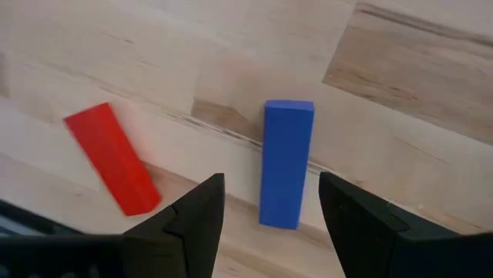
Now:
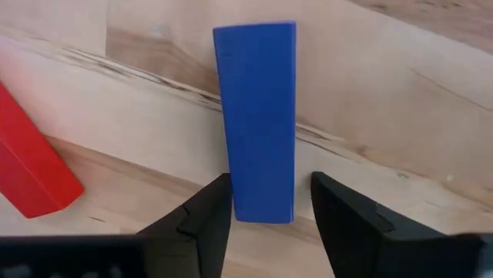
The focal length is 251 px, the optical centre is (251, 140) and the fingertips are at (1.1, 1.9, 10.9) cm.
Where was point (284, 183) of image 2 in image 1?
[294, 201]
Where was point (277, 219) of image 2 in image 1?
[287, 225]
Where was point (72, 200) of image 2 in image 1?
[155, 205]
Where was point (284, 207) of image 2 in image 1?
[293, 217]
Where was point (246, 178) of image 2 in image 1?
[271, 195]
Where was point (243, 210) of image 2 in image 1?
[265, 216]
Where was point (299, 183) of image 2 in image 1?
[306, 201]
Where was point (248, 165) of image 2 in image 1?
[276, 187]
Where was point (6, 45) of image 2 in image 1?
[130, 106]
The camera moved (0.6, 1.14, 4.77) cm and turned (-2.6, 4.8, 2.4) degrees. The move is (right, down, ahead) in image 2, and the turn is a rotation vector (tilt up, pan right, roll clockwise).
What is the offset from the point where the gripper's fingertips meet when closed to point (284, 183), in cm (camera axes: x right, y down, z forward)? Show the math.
Match in image 1: (294, 201)
Lens distortion: small
With the camera's turn undone = (294, 201) rotated by (2.6, -4.8, -2.4) degrees = (275, 187)
Disparity in x = 275 - 284 = -9 px, too small to triangulate
Estimated depth ≈ 9.1 cm
Right of the camera = (x - centre x) × depth / focal length = (284 - 251) × 9.1 / 251 = 1.2 cm
Down from the camera = (y - centre y) × depth / focal length = (183 - 140) × 9.1 / 251 = 1.6 cm
Offset = (right, down, depth) - fingertips = (1.2, 1.6, 9.1) - (1.1, 1.9, 10.9) = (0.1, -0.3, -1.8) cm
If I closed now, would that point be between the fingertips? yes
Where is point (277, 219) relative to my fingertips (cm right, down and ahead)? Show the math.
Match in image 1: (287, 225)
Lens distortion: small
With the camera's turn undone = (287, 225) rotated by (2.6, -4.8, -2.4) degrees = (269, 211)
Disparity in x = 269 - 277 = -8 px, too small to triangulate
Estimated depth ≈ 9.8 cm
Right of the camera = (x - centre x) × depth / focal length = (277 - 251) × 9.8 / 251 = 1.0 cm
Down from the camera = (y - centre y) × depth / focal length = (219 - 140) × 9.8 / 251 = 3.1 cm
Offset = (right, down, depth) - fingertips = (1.0, 3.1, 9.8) - (1.1, 1.9, 10.9) = (-0.1, 1.2, -1.1) cm
If I closed now, would that point be between the fingertips? yes
